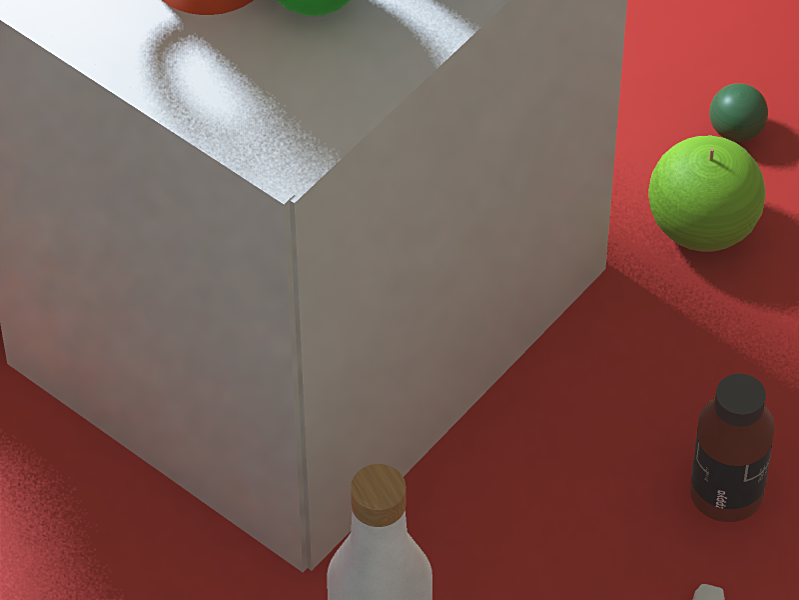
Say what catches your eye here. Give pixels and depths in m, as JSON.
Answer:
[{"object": "ball", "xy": [738, 112], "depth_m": 2.151}]

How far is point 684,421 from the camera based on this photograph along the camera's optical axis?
204.3cm

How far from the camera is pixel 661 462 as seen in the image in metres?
2.025

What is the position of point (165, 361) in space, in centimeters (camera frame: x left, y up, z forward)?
(14.0, -3.7, 190.8)

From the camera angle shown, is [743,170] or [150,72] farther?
[743,170]

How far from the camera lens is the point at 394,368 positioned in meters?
1.913

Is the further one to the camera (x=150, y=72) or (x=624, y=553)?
(x=624, y=553)

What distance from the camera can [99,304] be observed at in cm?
191.8

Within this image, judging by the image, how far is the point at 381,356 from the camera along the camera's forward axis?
188.7 cm

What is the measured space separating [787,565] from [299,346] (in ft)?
1.241

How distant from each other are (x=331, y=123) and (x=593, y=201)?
357 millimetres

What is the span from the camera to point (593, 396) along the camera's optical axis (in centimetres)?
205.5

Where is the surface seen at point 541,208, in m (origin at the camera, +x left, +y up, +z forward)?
(-0.088, 0.056, 1.969)

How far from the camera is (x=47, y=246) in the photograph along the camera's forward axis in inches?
75.31

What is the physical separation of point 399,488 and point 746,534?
1.106 feet

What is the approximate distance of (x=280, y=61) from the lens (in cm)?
174.2

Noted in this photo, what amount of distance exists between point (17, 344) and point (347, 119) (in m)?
0.408

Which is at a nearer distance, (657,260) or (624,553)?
(624,553)
